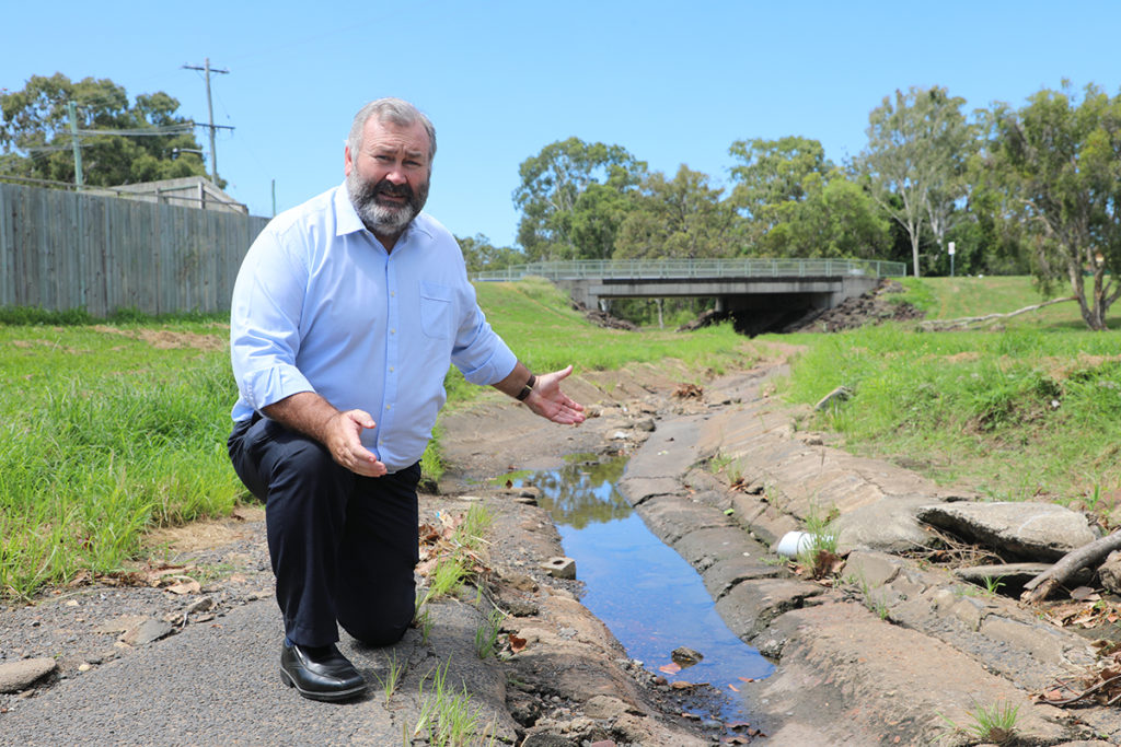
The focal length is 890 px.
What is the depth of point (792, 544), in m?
5.88
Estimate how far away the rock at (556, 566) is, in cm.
578.1
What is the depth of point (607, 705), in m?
3.49
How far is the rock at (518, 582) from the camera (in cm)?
492.6
